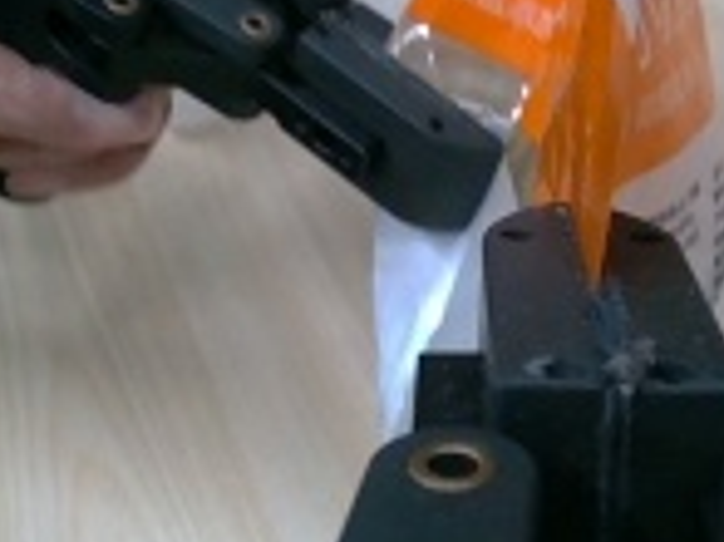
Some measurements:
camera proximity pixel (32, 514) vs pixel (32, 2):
pixel (32, 2)
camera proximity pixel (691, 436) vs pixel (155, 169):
pixel (691, 436)
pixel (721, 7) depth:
0.32 meters
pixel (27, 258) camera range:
0.35 meters
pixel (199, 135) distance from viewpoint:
0.36 meters
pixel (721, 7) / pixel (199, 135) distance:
0.17 meters
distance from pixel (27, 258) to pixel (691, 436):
0.30 meters
